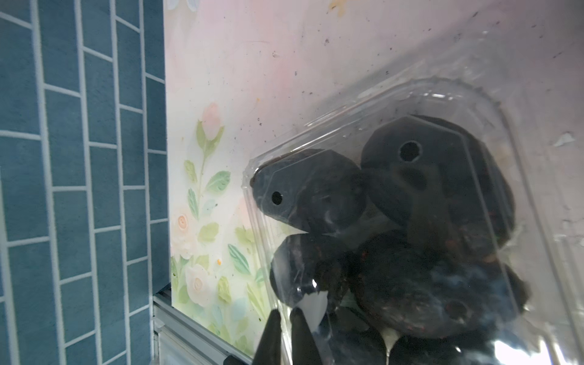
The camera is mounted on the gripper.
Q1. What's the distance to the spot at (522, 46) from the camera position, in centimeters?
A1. ~12.6 centimeters

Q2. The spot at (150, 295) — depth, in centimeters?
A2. ~39.7 centimeters

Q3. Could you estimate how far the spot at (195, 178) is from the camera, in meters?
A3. ~0.304 meters

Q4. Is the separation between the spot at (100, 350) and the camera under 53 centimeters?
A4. yep

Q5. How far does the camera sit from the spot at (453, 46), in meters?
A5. ~0.142 meters

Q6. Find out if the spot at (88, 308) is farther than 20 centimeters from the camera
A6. yep

